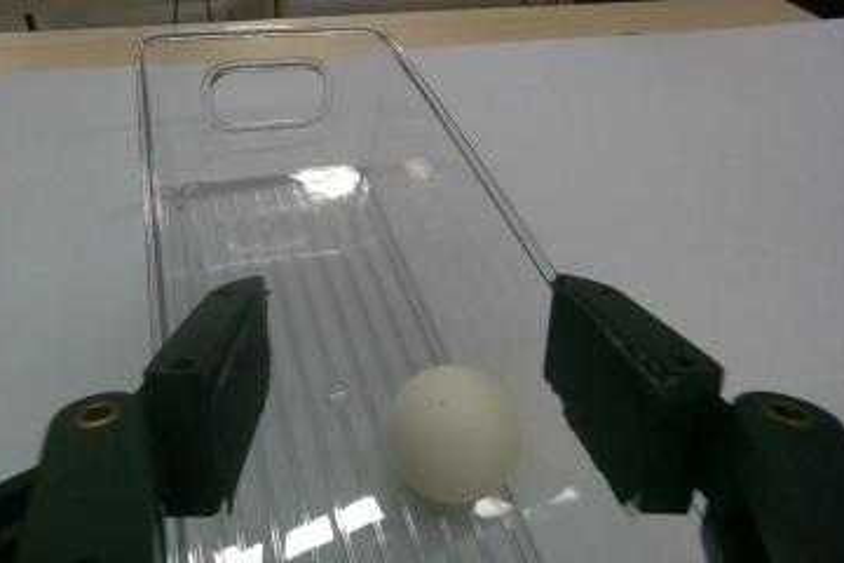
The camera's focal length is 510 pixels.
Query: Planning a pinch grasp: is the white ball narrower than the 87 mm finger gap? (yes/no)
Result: Yes
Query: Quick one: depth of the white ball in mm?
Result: 144 mm
